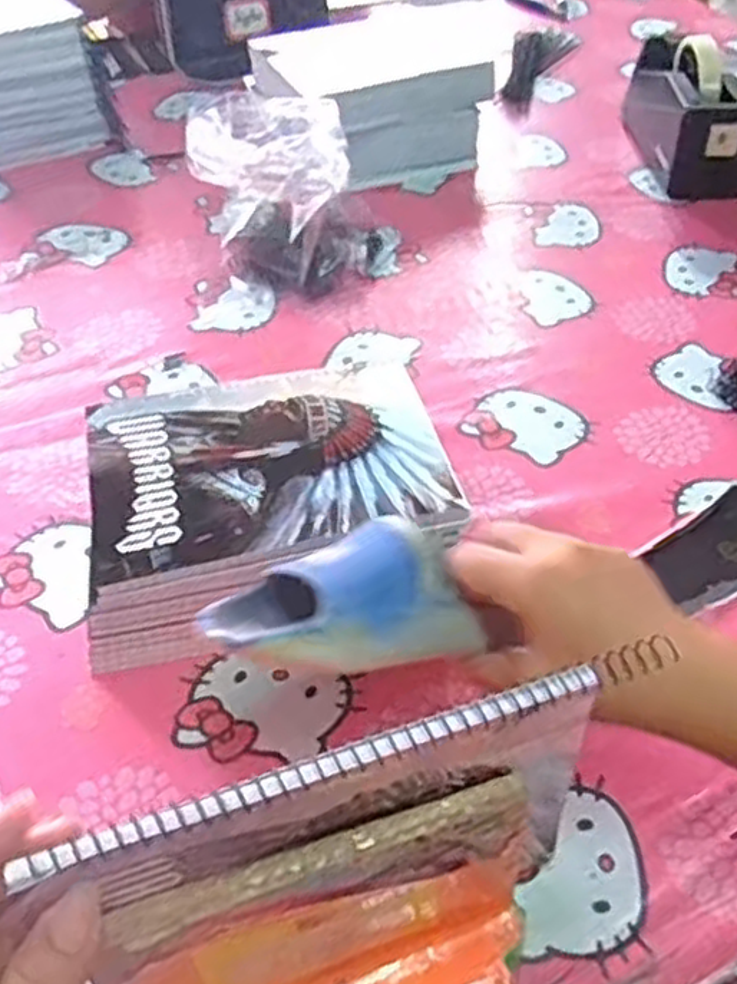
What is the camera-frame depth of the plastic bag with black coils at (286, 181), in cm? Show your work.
Opposite edges: (246, 90), (322, 294)
Actual span across the view ≈ 17.7 cm
Span in pixels = √((322 − 246)² + (294 − 90)²) = 218 px
Focal length ≈ 930 px
Depth = focal length × actual span / span in pixels = 930 × 17.7 / 218 = 75.5 cm
